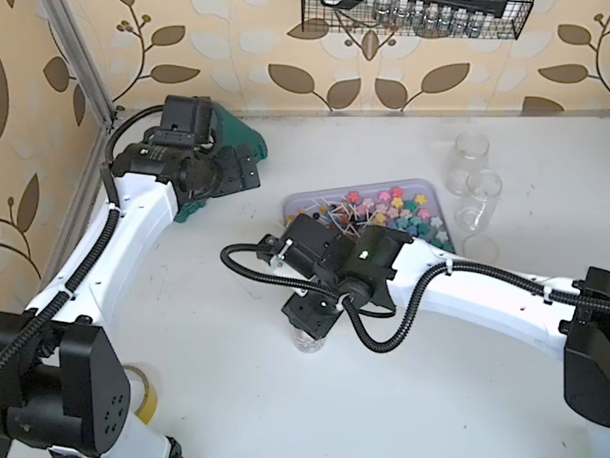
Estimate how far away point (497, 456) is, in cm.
80.3
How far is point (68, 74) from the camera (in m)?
1.13
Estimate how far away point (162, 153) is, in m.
0.60
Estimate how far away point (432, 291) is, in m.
0.54
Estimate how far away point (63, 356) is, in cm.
42.7
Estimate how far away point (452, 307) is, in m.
0.54
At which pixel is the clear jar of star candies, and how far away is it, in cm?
(471, 148), 102.2 cm
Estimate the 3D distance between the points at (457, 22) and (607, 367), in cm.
59.1
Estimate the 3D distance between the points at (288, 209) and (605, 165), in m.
0.67
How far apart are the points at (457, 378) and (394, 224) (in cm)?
29.8
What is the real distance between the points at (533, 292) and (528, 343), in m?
0.06
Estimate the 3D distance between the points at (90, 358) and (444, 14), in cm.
71.3
